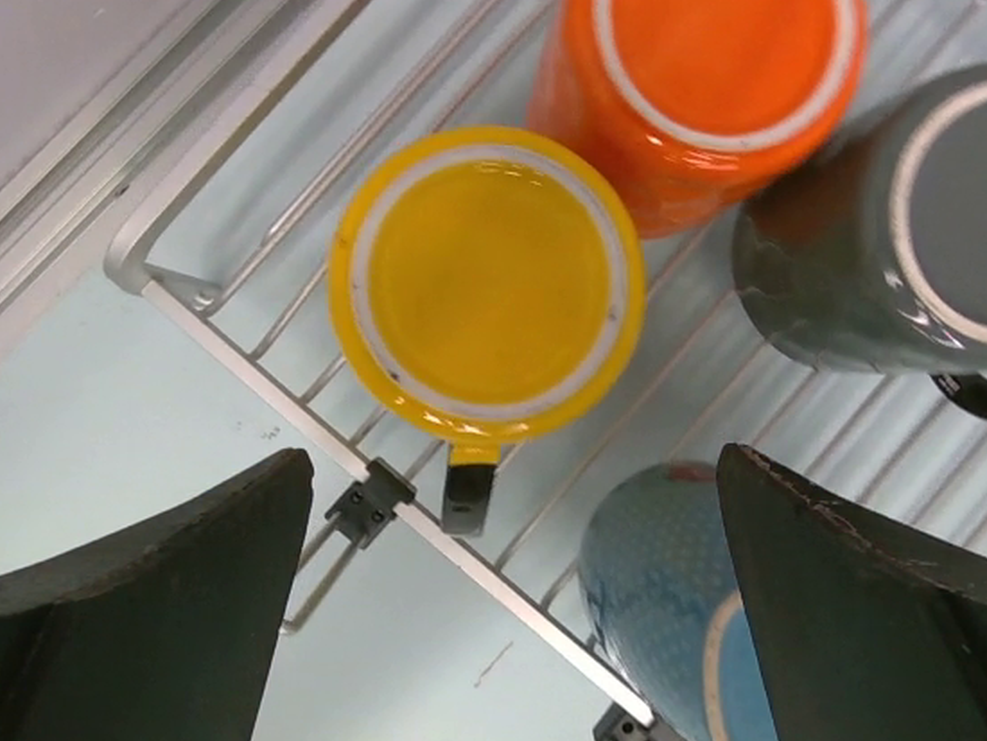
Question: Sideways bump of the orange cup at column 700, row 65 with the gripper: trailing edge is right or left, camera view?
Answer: Left.

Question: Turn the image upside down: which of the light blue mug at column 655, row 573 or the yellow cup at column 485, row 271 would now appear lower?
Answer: The yellow cup.

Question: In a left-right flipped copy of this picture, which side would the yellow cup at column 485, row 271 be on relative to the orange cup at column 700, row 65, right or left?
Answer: Right.

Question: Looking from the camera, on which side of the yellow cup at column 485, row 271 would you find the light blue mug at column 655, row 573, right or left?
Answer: Right.

